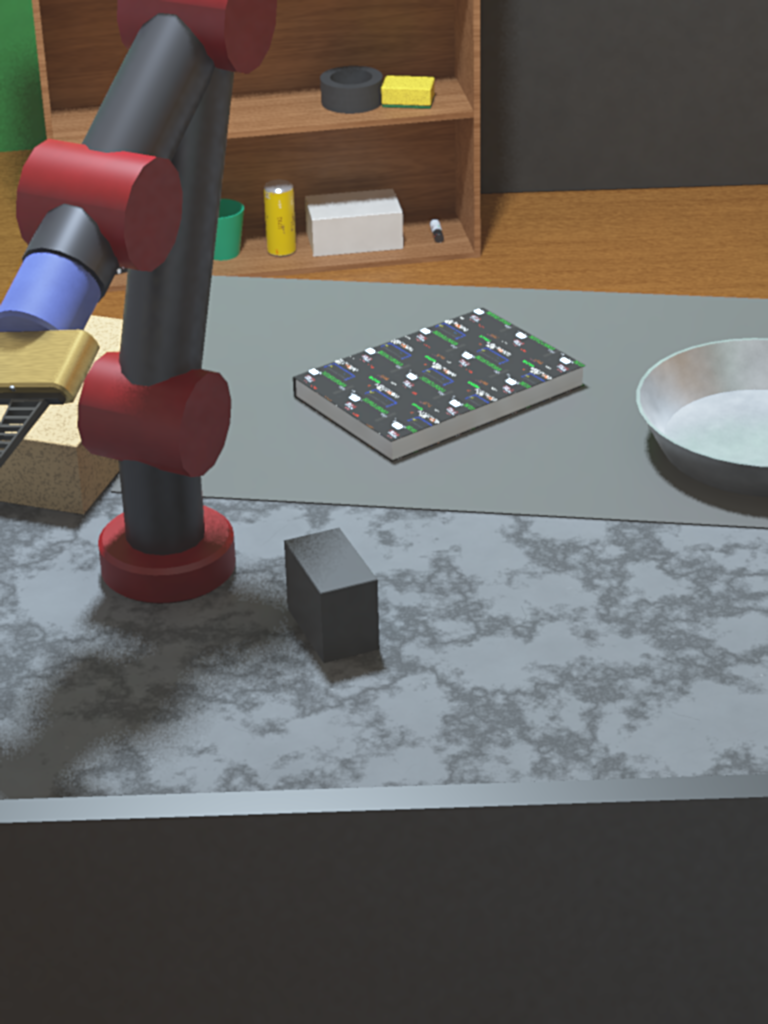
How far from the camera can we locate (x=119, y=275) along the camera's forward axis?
412.9cm

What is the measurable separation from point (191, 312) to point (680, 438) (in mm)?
515

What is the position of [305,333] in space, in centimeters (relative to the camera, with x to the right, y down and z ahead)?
(-7.9, -18.0, 228.3)

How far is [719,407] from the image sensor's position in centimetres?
212.6

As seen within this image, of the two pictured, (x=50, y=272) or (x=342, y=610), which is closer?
(x=50, y=272)

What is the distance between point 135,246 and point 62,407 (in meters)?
0.362

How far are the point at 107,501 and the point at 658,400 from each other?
1.692ft

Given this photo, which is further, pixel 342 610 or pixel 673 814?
pixel 342 610

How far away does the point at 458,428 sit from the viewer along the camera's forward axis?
209.9 cm

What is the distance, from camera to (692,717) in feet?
5.680

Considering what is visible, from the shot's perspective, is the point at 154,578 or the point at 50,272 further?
the point at 154,578

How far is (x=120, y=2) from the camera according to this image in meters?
1.751

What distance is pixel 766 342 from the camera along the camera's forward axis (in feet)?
7.057

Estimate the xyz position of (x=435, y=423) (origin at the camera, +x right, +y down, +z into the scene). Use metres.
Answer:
(0.047, -0.081, 2.077)

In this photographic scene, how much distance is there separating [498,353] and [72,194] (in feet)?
2.026

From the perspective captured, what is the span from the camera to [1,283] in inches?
162.89

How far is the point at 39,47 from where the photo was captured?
12.598 feet

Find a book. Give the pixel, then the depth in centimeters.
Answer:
[438,383], 214.1 centimeters
